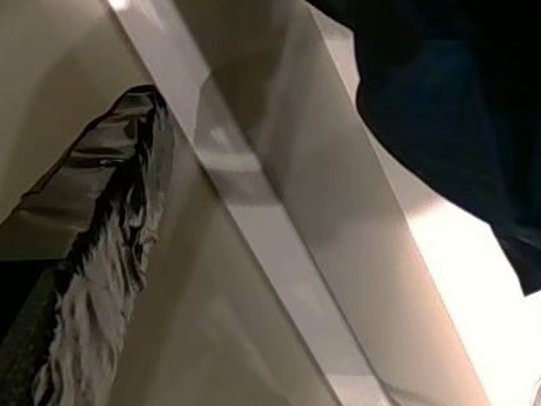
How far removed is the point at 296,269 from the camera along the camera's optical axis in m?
0.187

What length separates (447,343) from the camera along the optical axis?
0.259 m

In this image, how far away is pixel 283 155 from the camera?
0.597ft

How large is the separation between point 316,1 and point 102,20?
0.179 feet

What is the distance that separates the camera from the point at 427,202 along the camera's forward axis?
245mm

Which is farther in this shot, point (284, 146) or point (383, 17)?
point (284, 146)

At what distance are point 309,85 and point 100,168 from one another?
9.6 cm

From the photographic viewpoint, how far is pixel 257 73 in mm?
178

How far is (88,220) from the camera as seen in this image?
0.102 meters

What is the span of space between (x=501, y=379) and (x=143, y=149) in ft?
0.646

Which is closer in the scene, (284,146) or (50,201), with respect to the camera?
(50,201)

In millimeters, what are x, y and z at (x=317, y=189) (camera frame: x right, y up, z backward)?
(11, 3, -193)

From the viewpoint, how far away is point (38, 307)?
90 mm

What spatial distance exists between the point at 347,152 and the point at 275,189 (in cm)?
4.2

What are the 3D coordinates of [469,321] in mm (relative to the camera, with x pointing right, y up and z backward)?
(65, -39, -269)

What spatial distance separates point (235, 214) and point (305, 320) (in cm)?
3.2

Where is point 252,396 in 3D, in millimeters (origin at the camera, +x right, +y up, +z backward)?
(-3, -37, -167)

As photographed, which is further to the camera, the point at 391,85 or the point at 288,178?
the point at 288,178

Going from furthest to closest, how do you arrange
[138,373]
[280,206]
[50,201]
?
1. [280,206]
2. [138,373]
3. [50,201]

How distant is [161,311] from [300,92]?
6.9cm

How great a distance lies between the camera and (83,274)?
0.100 m

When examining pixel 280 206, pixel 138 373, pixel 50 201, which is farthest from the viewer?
pixel 280 206

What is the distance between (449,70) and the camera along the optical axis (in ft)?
0.389
